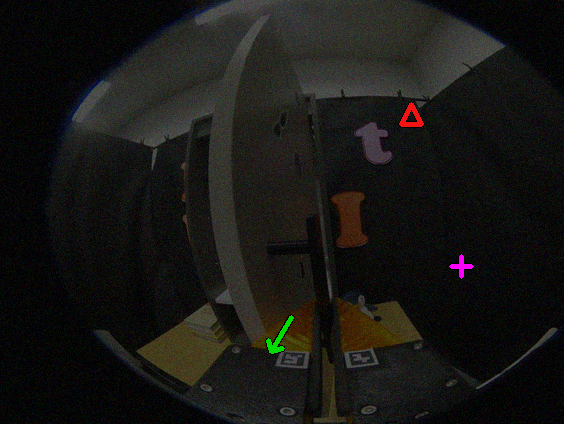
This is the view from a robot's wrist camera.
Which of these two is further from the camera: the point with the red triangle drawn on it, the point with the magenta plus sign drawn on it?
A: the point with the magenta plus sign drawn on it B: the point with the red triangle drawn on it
B: the point with the red triangle drawn on it
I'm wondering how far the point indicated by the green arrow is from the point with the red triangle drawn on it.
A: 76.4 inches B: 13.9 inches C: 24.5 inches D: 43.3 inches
D: 43.3 inches
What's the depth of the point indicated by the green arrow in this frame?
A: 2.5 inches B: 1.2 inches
A: 2.5 inches
